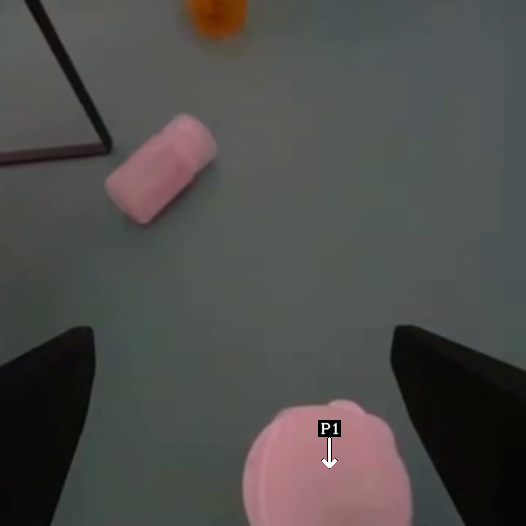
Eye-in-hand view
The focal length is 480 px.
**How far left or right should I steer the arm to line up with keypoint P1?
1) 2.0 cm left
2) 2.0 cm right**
2

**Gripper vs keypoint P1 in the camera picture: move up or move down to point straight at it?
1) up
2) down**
2

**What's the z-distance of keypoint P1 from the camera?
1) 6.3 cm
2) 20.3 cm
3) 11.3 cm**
3

